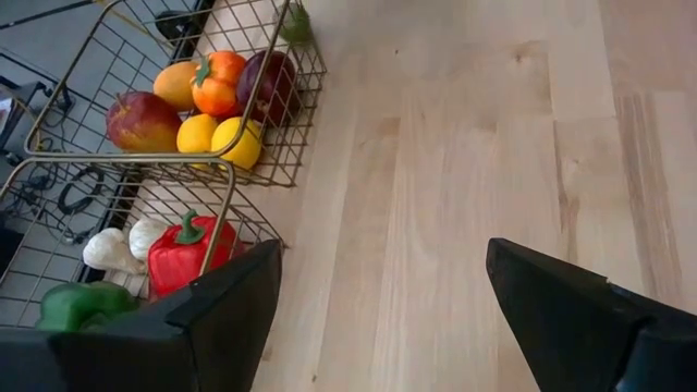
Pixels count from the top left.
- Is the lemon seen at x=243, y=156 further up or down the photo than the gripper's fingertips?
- Up.
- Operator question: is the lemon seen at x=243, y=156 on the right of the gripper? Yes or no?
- No.
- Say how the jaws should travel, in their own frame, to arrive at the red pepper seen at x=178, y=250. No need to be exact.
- Left by 16 cm / down by 9 cm / forward by 17 cm.
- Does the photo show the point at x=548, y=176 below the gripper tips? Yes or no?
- No.
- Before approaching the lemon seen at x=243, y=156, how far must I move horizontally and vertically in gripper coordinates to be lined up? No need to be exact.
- Left by 13 cm / down by 3 cm.
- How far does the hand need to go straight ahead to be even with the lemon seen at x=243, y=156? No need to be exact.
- 27 cm.
